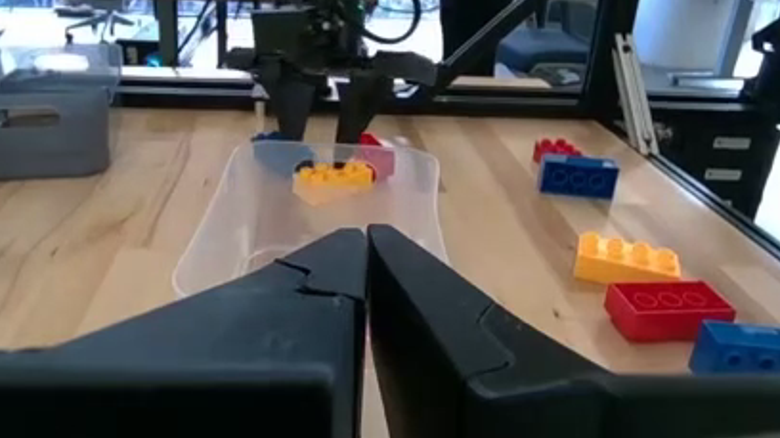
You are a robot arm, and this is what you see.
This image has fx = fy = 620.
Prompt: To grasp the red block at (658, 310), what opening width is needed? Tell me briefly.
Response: Close to 35 millimeters.

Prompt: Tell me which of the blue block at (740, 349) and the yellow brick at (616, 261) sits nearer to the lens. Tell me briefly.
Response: Looks like the blue block.

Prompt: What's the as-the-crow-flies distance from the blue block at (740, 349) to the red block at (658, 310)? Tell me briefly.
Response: Estimated: 47 millimeters.

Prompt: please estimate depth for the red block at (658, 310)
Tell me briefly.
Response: Somewhere near 374 millimeters.

